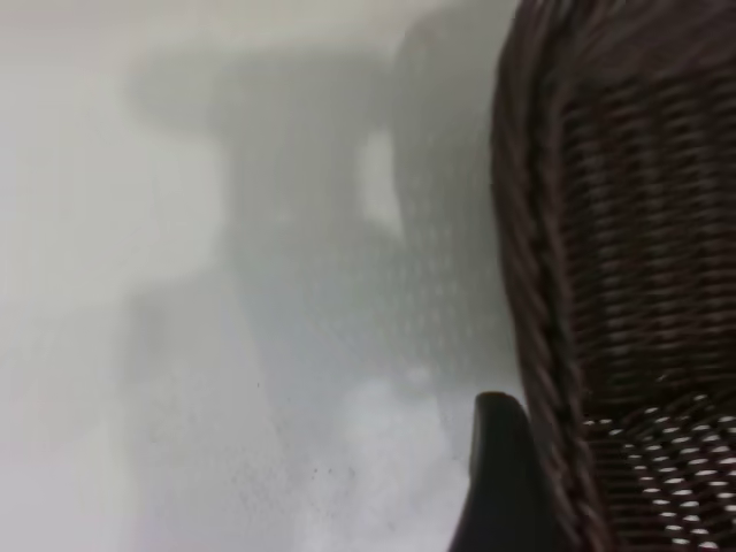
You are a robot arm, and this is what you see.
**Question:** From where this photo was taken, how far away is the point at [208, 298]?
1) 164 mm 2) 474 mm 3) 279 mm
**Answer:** 3) 279 mm

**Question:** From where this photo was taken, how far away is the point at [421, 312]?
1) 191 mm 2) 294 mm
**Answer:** 2) 294 mm

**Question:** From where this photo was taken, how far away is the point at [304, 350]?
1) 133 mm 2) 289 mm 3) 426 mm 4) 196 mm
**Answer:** 2) 289 mm

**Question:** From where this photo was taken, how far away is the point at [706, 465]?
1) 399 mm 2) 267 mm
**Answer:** 2) 267 mm

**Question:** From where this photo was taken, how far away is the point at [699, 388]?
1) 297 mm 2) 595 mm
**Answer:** 1) 297 mm

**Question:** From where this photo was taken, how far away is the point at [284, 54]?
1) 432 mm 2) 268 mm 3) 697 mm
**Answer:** 2) 268 mm

